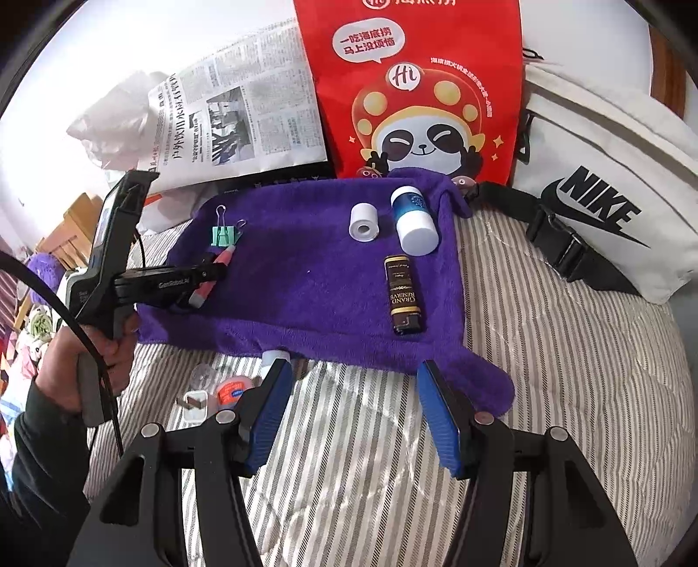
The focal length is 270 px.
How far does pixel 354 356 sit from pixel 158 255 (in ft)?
1.289

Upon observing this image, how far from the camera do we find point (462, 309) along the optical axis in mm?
178

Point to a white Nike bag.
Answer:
(601,204)

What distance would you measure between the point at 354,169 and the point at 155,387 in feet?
1.126

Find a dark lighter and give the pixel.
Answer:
(404, 297)

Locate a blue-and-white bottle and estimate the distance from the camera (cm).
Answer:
(413, 220), 23.3 cm

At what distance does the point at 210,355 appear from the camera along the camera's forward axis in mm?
227

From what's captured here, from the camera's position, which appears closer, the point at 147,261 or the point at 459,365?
the point at 459,365

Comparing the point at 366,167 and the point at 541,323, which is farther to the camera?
the point at 366,167

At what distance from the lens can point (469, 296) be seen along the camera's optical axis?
221 mm

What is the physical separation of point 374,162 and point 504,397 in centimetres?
28.1

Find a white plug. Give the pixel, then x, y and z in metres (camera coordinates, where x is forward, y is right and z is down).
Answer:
(194,403), at (0.166, -0.120, 0.081)

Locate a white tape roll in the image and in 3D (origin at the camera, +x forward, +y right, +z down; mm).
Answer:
(363, 221), at (256, 9, -73)

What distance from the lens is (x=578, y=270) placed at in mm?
195

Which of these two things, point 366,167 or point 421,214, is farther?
point 366,167

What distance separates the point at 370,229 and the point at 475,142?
0.535 ft

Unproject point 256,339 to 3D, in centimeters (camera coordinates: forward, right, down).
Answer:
(19.3, -7.4, 3.3)

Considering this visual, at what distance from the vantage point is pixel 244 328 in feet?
0.634

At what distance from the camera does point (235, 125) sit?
10.73 inches

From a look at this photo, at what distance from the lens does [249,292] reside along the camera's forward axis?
0.854ft

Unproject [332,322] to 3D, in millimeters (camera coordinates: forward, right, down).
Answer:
(223, -18, 22)

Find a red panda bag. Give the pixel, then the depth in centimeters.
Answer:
(415,87), 21.3 centimeters

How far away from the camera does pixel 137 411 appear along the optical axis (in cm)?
19.8
